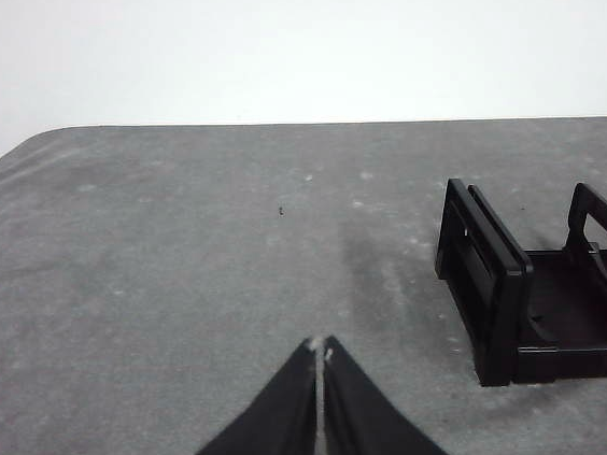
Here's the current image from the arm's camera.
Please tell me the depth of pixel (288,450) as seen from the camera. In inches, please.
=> 3.1in.
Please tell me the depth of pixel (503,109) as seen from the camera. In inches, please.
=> 28.3in.
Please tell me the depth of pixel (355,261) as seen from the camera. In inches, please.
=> 15.6in.
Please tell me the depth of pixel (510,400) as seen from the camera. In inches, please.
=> 10.5in.
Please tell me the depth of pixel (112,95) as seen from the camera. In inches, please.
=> 27.9in.
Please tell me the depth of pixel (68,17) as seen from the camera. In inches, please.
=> 26.0in.
